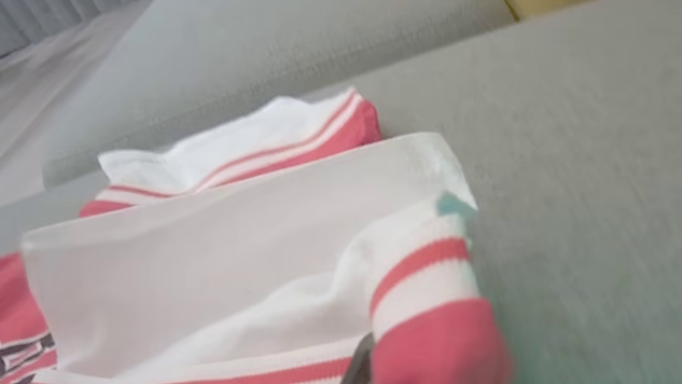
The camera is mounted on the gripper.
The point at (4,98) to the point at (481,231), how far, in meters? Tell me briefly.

Best guess: 3.180 m.

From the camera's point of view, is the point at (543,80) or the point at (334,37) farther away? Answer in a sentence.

It's the point at (334,37).

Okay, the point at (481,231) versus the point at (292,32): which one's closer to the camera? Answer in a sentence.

The closer one is the point at (481,231).

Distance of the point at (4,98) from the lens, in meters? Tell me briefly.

Looks like 2.871 m.

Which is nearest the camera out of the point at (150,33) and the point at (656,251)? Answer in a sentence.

The point at (656,251) is the nearer one.

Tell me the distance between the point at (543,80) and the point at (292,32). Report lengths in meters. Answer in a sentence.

It comes to 0.383 m.

